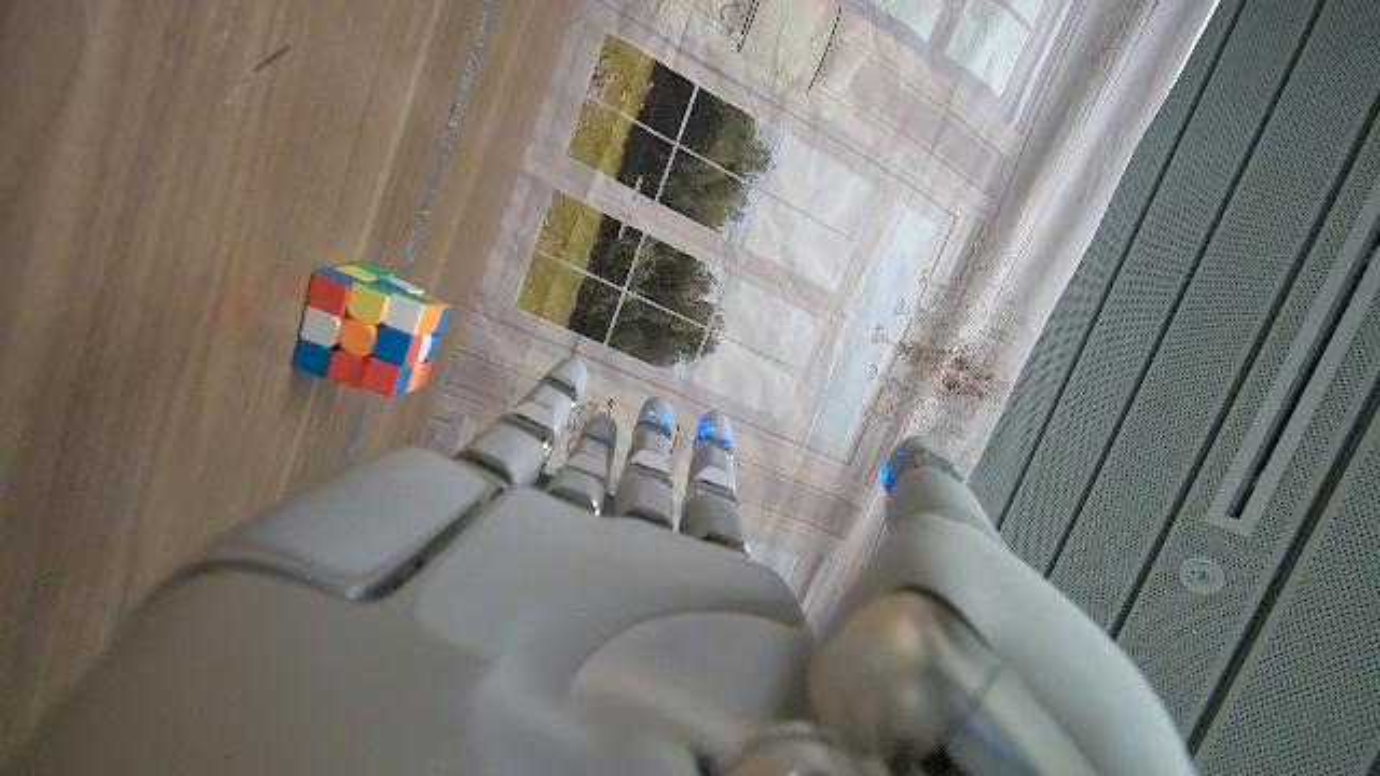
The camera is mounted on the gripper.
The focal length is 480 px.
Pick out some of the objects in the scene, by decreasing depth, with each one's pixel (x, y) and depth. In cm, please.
- gray perforated metal panel: [1012, 445], 160.4 cm
- gray perforated metal panel: [1219, 141], 132.1 cm
- gray perforated metal panel: [1184, 643], 105.1 cm
- printed fabric backdrop: [844, 231], 70.8 cm
- colorful Rubik's cube: [363, 326], 27.2 cm

